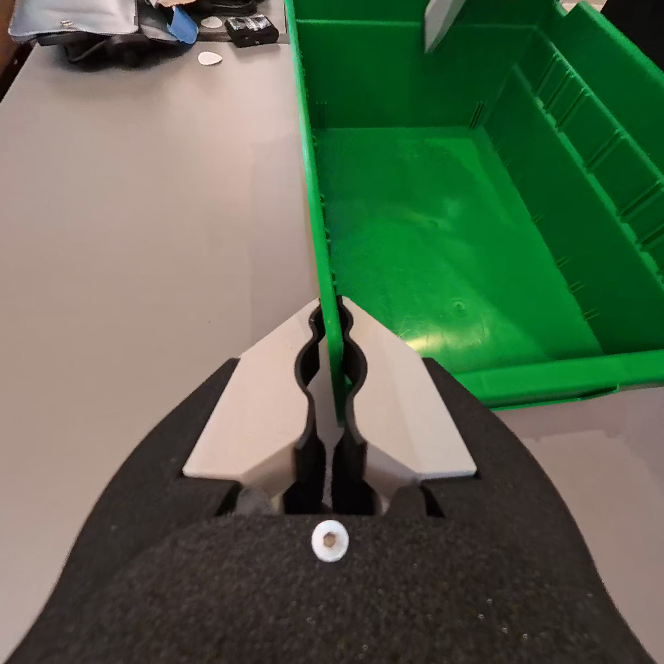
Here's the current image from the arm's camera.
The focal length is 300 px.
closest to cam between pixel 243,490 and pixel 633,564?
pixel 243,490

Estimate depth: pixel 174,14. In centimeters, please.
33.4

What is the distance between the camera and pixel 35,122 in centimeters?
27.6

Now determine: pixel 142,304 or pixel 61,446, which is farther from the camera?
pixel 142,304

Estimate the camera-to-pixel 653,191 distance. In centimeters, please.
17.2

